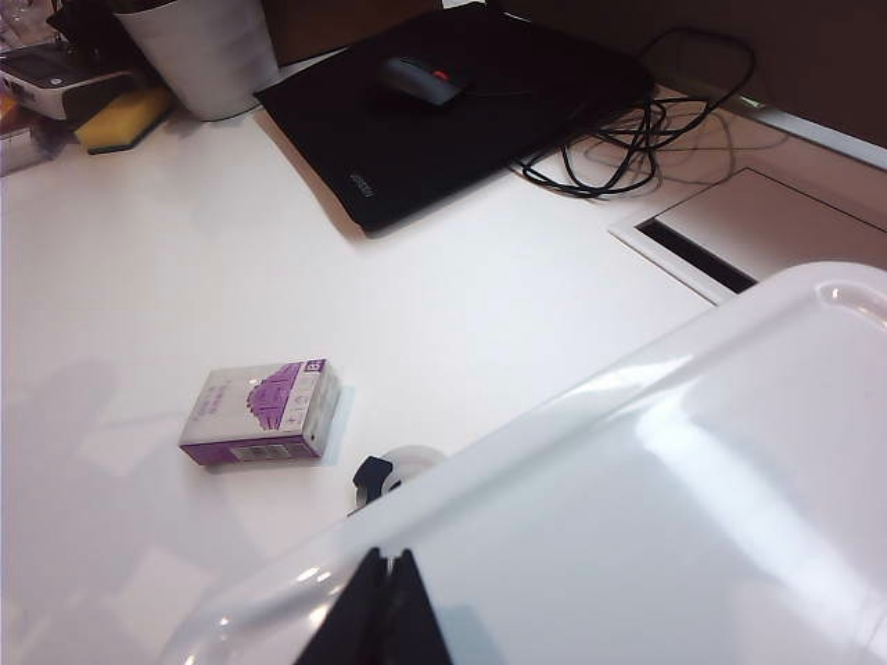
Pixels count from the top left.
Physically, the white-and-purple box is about 3 inches in length.
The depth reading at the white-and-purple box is 14 inches.
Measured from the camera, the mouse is 23 inches away.
